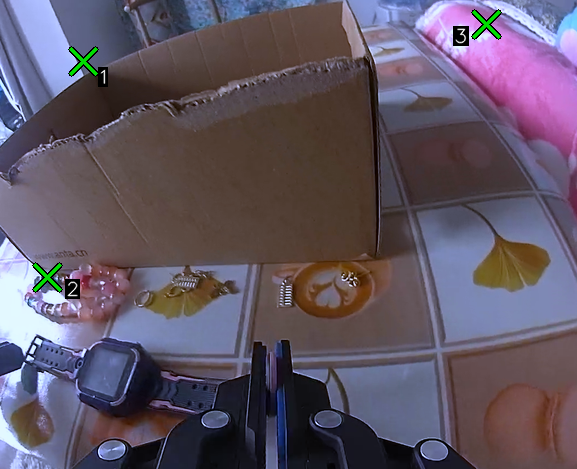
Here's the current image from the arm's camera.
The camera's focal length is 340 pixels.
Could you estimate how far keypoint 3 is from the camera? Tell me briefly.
40.1 centimetres from the camera.
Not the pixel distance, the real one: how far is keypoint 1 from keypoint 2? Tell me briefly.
About 167.1 centimetres.
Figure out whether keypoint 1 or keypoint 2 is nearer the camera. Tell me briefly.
Keypoint 2 is closer.
